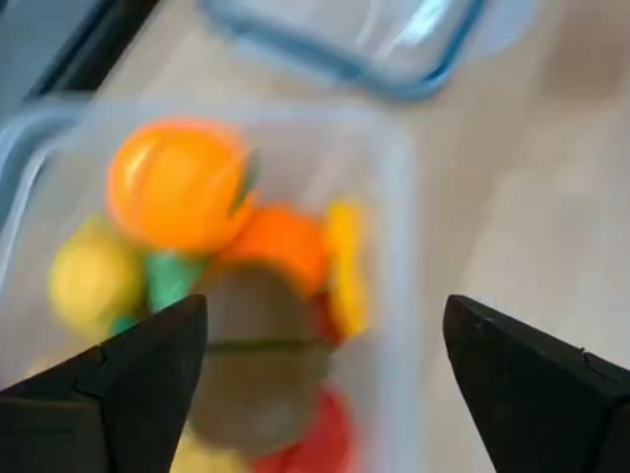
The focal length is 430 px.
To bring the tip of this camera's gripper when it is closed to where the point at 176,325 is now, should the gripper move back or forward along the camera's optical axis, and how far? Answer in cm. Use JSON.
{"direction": "back", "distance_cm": 2.7}

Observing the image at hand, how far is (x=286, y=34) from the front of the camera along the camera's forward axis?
0.259m

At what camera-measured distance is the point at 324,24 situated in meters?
0.260

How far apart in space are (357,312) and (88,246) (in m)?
0.120

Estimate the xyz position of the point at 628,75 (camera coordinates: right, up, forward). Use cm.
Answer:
(17.9, 9.2, 25.3)

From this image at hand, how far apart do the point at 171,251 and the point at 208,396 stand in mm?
58

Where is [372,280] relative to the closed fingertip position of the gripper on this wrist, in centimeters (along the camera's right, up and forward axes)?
(2.5, -0.2, 10.5)

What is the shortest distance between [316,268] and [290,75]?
13.2 cm

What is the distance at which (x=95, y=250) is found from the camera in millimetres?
178

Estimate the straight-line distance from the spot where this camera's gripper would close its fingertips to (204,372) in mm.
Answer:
53

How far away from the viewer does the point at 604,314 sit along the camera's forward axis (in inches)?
8.27

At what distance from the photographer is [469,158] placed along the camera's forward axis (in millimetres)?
237

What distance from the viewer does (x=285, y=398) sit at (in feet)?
0.450

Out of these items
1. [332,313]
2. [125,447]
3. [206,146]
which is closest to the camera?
[125,447]

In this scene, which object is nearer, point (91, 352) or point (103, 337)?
point (91, 352)

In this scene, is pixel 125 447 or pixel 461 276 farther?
pixel 461 276

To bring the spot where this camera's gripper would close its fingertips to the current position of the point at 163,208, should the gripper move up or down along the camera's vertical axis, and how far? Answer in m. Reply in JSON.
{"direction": "up", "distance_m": 0.030}

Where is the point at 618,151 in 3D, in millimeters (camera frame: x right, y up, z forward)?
(164, 46, 238)

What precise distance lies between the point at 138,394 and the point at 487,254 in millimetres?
193

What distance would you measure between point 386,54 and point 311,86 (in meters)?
0.047

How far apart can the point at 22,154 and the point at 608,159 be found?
11.42 inches

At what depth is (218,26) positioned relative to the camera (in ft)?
0.875

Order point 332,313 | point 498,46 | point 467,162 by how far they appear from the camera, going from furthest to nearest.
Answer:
1. point 498,46
2. point 467,162
3. point 332,313

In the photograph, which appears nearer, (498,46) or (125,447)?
(125,447)

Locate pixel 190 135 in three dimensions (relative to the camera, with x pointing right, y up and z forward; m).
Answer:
(-0.045, 0.036, 0.152)

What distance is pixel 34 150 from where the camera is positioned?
180 millimetres

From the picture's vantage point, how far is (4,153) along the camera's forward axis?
168mm
